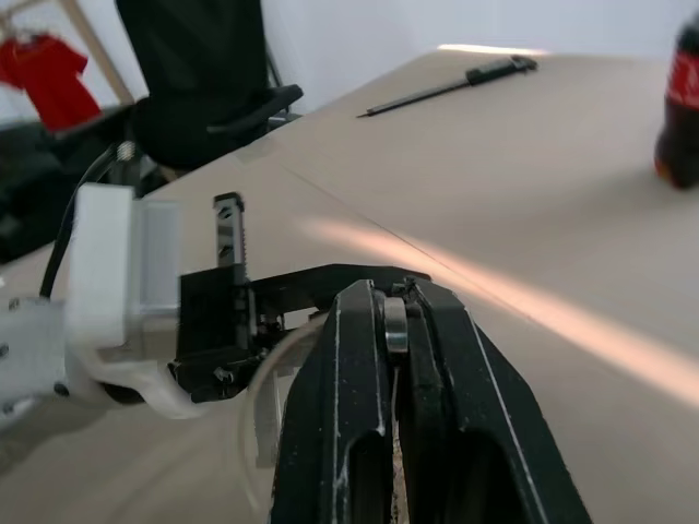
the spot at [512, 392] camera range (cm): 6.1
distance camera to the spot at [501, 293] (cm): 28.3
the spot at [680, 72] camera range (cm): 27.4
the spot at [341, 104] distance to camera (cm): 65.0
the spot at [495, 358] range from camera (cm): 6.6
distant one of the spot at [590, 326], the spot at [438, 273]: spot at [438, 273]
